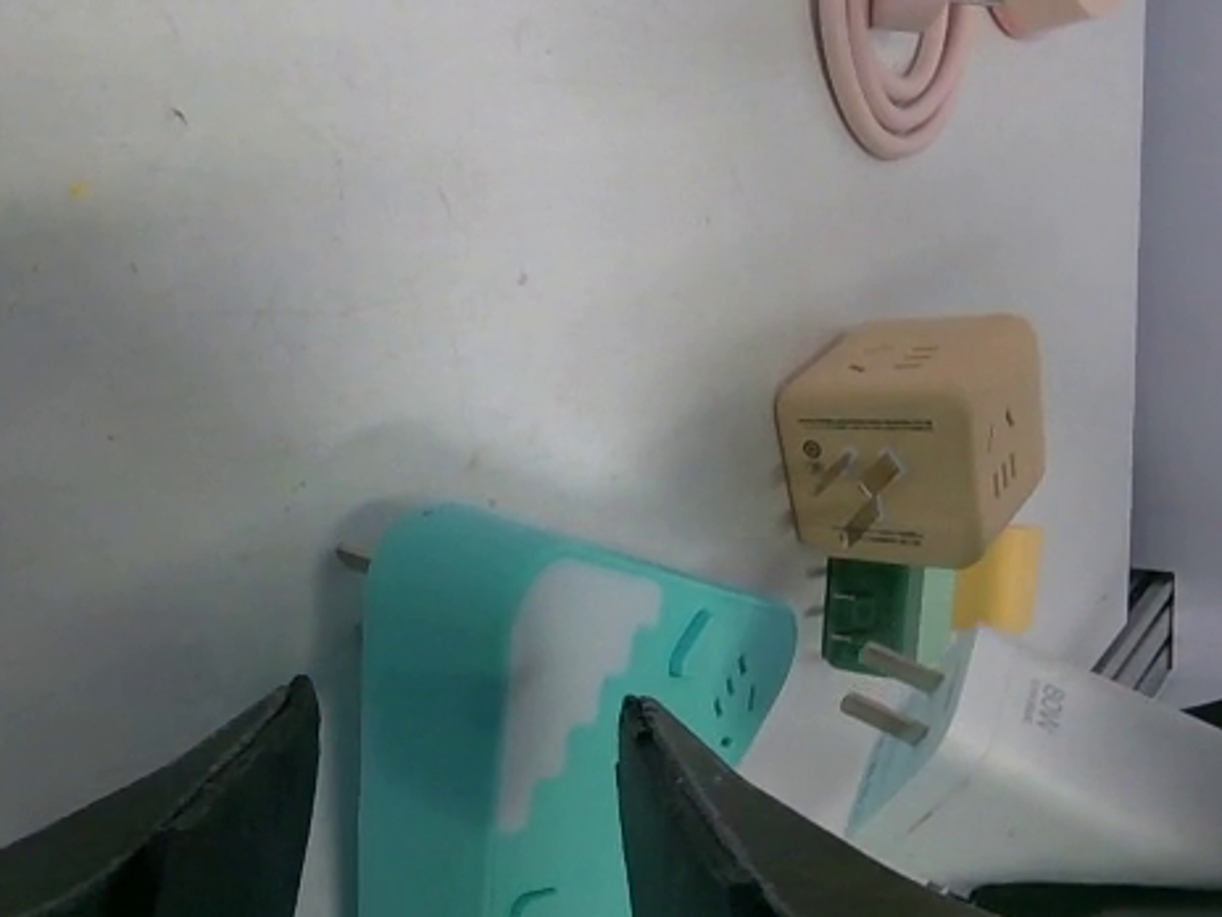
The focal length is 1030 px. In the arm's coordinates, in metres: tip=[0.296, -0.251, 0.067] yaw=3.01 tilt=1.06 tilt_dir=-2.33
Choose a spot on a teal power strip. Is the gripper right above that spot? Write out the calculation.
Teal power strip: at (514, 636)
Going straight down, the gripper lands at: (255, 666)
Error right in the picture ≈ 0.016 m
Error up in the picture ≈ 0.009 m
Picture right, in the arm's axes = (cos(yaw), sin(yaw)) = (cos(3.01), sin(3.01)) = (-0.991, 0.131)
Picture up, in the arm's axes = (-sin(yaw), cos(yaw)) = (-0.131, -0.991)
Move = error right × picture right + error up × picture up = 0.016 × (-0.991, 0.131) + 0.009 × (-0.131, -0.991) = (-0.017, -0.007) m
Goal = tip + move = (0.296, -0.251) + (-0.017, -0.007) = (0.279, -0.258) m
Length of the move = √((-0.017)² + (-0.007)²) = 0.018 m
Lined up (within 0.02 m)? 0.018 < 0.02, so yes
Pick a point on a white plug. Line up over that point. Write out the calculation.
White plug: at (1017, 770)
Going straight down, the gripper lands at: (255, 666)
Error right in the picture ≈ 0.085 m
Error up in the picture ≈ -0.015 m
Picture right, in the arm's axes = (cos(yaw), sin(yaw)) = (cos(3.01), sin(3.01)) = (-0.991, 0.131)
Picture up, in the arm's axes = (-sin(yaw), cos(yaw)) = (-0.131, -0.991)
Move = error right × picture right + error up × picture up = 0.085 × (-0.991, 0.131) + (-0.015) × (-0.131, -0.991) = (-0.082, 0.026) m
Goal = tip + move = (0.296, -0.251) + (-0.082, 0.026) = (0.214, -0.225) m
Length of the move = √((-0.082)² + 0.026²) = 0.086 m
Already lined up (within 0.02 m)? 0.086 ≥ 0.02, so no
